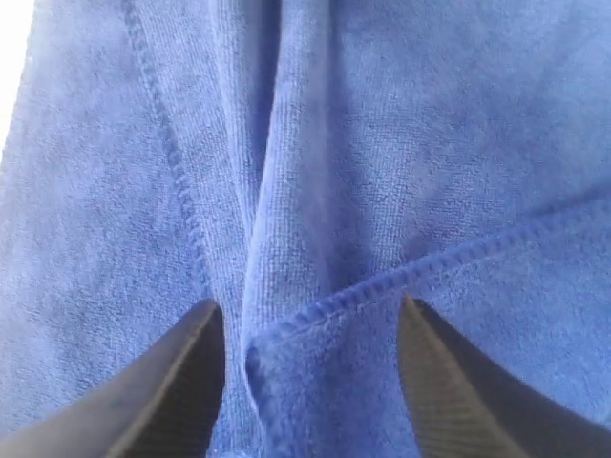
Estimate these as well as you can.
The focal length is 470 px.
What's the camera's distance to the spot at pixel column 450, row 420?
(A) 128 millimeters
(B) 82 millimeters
B
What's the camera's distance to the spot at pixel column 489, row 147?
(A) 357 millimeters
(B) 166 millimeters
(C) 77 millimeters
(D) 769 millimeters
B
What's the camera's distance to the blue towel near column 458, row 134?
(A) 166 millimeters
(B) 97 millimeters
A
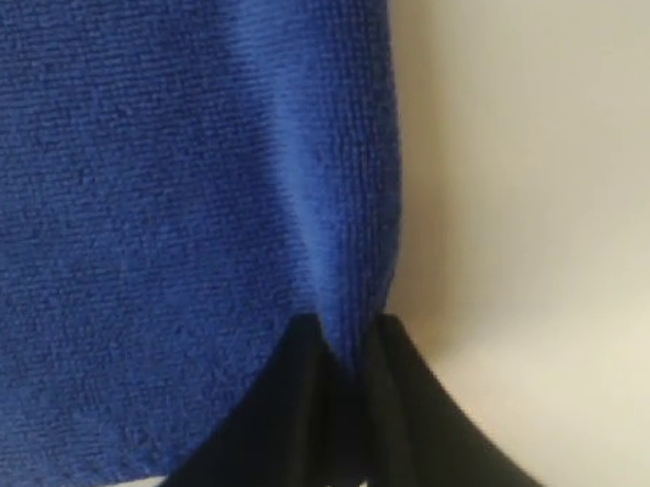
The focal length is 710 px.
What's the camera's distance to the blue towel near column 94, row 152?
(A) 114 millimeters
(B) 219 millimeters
A
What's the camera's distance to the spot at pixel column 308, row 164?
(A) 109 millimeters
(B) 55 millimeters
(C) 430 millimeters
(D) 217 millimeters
A
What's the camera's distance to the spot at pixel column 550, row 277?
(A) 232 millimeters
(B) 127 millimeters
B
